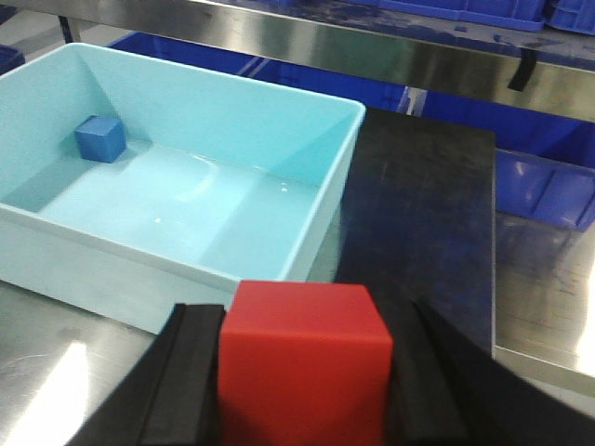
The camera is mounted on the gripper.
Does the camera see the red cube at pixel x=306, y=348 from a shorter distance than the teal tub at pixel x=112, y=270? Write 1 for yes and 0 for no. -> 1
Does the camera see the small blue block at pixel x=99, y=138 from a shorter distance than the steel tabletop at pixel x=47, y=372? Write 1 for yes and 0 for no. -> 0
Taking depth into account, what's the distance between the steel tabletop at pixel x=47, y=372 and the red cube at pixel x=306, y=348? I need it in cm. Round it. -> 29
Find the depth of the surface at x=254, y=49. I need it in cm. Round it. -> 62
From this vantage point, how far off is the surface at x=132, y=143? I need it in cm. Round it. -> 52
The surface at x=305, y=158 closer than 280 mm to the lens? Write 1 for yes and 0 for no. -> 0
